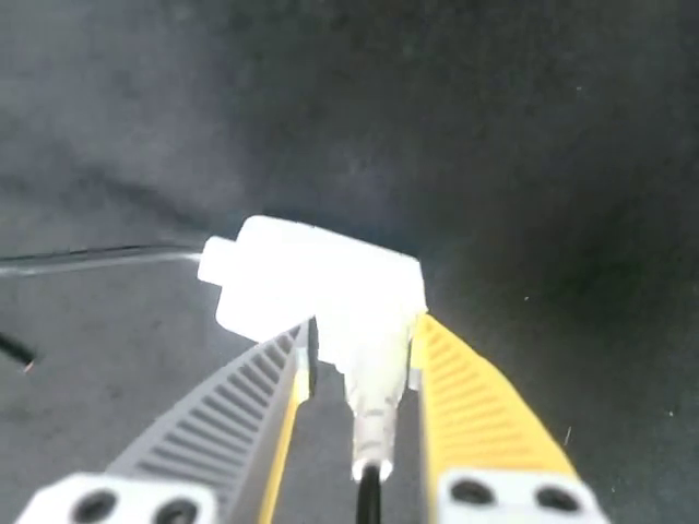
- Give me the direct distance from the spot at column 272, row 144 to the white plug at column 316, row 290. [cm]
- 4.0 centimetres
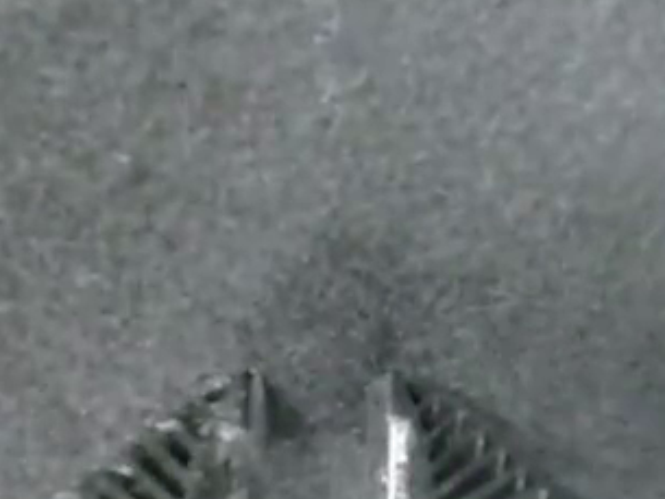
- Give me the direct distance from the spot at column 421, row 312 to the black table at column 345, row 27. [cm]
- 3.3 centimetres
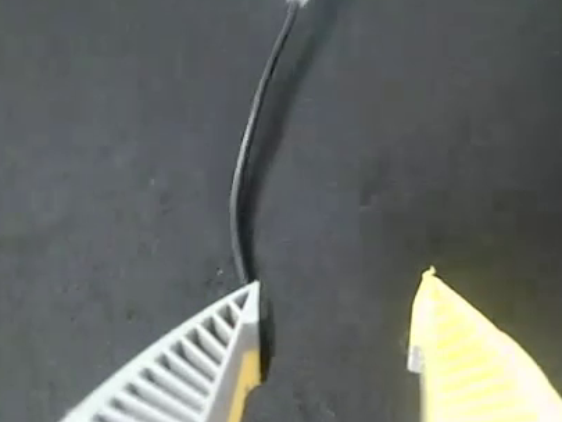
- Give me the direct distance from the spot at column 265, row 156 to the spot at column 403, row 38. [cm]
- 6.3 centimetres
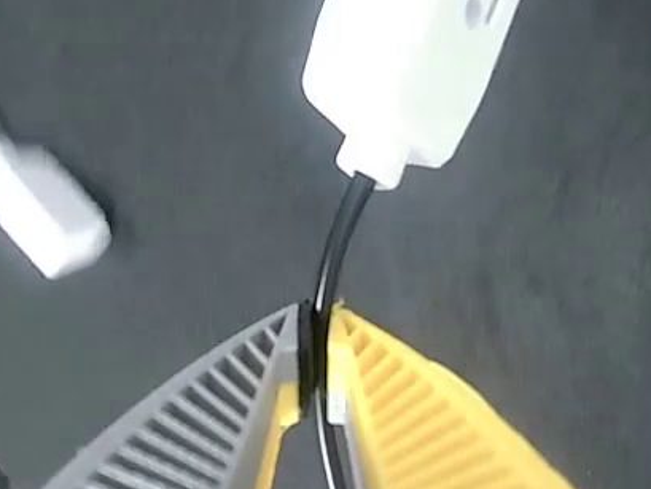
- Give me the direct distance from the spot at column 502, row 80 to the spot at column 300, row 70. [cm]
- 7.8 centimetres
